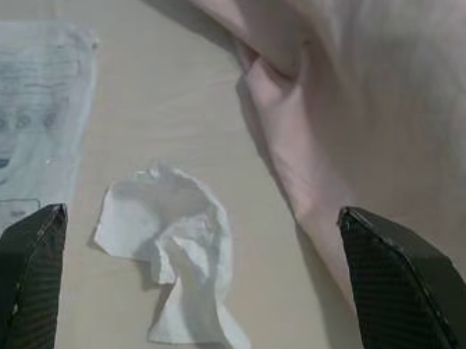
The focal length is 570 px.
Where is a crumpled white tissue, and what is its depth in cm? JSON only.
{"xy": [174, 262], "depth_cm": 35.4}
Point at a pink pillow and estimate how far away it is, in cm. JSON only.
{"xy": [408, 46], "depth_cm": 33.3}
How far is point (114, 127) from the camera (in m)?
0.440
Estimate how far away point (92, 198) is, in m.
0.404
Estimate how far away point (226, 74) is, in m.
0.464
